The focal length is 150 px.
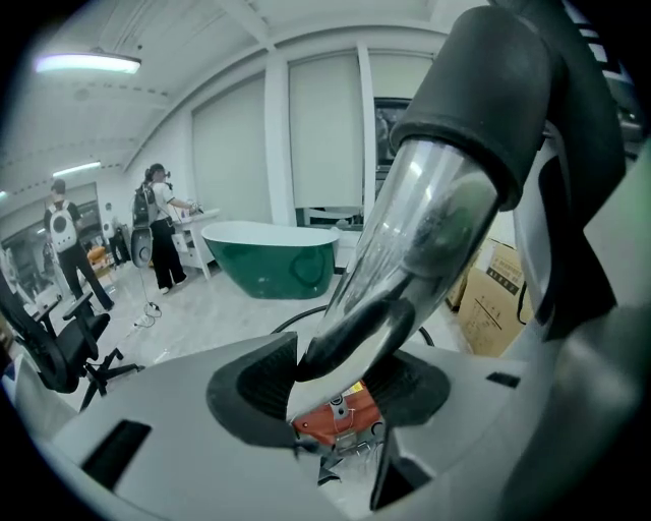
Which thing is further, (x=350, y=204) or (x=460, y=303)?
(x=350, y=204)

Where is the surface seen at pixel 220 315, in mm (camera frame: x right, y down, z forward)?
(-895, 488, 1081)

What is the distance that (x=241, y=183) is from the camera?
167.9cm

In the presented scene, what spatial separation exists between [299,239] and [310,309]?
0.682 m

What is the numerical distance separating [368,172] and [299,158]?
0.776 m

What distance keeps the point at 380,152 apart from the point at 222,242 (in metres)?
1.697

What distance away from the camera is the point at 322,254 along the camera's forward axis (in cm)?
117.9

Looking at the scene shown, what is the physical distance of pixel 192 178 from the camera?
5.762 ft

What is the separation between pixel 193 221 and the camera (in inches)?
55.70

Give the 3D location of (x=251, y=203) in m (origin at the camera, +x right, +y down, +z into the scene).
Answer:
(-0.950, -0.680, 1.747)

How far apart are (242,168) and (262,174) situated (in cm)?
32.6

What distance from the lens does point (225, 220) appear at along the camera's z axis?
1.896 m

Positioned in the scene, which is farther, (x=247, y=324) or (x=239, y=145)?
(x=239, y=145)

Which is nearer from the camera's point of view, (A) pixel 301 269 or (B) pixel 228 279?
(A) pixel 301 269

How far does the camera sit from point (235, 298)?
1.301m

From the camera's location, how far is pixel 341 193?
155.1 centimetres

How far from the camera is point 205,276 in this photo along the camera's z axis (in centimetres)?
160.8

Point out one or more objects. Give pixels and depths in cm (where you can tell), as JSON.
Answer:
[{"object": "clear nozzle", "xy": [408, 245]}, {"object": "green bathtub", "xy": [269, 261], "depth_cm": 109.3}, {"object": "dark collar", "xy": [479, 91]}]
